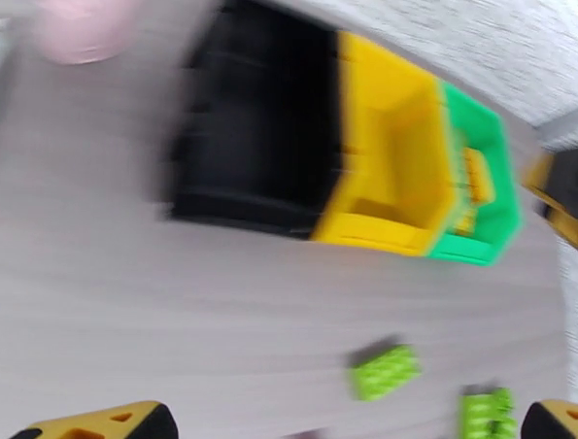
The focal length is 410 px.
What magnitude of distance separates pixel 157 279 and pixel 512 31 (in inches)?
21.96

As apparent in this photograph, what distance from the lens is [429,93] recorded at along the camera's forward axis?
15.08 inches

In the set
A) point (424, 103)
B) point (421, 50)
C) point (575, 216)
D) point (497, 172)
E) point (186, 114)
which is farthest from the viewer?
point (421, 50)

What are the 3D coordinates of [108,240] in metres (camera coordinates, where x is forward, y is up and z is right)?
(0.268, -0.013, -0.129)

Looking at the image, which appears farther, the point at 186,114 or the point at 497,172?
the point at 497,172

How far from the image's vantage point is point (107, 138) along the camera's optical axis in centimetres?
28.6

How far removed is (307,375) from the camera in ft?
1.047

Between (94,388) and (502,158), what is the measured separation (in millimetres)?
466

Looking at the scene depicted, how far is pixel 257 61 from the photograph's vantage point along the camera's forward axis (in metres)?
0.362

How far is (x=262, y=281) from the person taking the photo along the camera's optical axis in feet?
1.063

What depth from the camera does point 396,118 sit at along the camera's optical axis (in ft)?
1.383

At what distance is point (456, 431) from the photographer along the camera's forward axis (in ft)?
1.271

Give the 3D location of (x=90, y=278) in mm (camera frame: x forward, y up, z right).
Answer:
(255, -38, -138)

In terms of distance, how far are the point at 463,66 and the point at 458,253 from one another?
0.347 metres

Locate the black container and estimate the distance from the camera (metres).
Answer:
(255, 138), 0.351 metres

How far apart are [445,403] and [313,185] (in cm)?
28.1

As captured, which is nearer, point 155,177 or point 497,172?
point 155,177

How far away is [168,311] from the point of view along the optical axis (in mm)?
278
